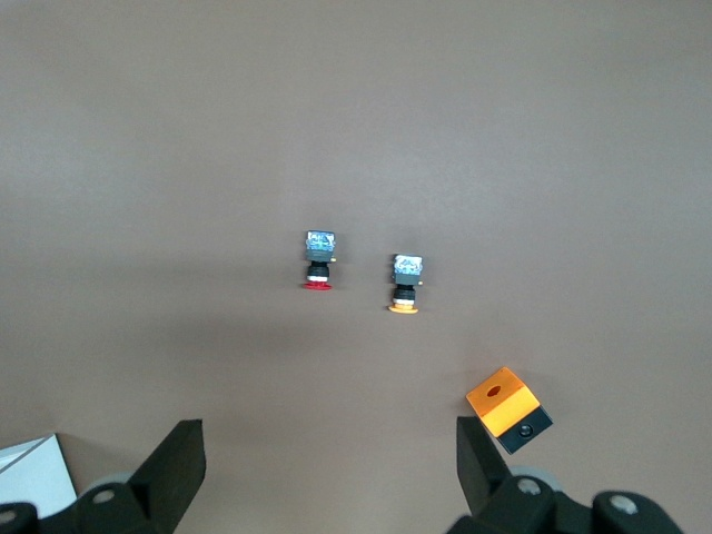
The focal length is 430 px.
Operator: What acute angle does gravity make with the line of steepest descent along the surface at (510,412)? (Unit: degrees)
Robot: 84 degrees
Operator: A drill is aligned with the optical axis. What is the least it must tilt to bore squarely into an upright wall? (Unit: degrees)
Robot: 84 degrees
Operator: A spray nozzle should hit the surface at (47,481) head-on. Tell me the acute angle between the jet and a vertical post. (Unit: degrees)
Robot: 87 degrees
